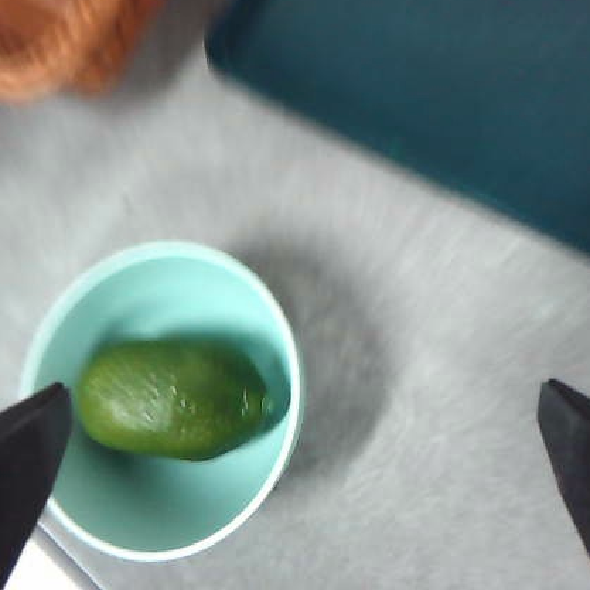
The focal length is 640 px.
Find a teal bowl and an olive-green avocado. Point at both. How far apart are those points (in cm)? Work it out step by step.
Teal bowl: pixel (153, 300), depth ≈ 29.0 cm
Olive-green avocado: pixel (174, 401), depth ≈ 24.9 cm
Offset in the image plane ≈ 4.0 cm
Depth offset = 29.0 − 24.9 = 4.1 cm
Total distance = √(offset in the image plane² + depth offset²) = √(4.0² + 4.1²) = 5.7 cm
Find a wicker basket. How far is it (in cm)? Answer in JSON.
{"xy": [23, 9], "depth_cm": 39.0}
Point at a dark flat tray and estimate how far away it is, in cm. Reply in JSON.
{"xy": [477, 51], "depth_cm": 30.0}
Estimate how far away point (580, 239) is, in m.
0.264
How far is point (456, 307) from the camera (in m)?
0.275
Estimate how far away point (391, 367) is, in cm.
27.7
